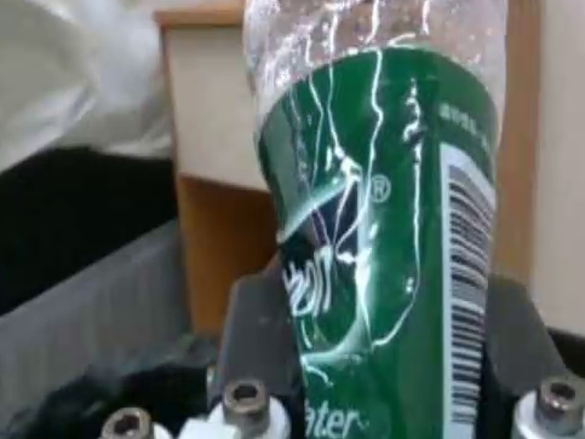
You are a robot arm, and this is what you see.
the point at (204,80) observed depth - 0.761 meters
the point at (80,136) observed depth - 0.793 meters
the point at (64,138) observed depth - 0.781 meters
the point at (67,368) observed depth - 0.788 meters
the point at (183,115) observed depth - 0.802 meters
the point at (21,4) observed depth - 0.612 meters
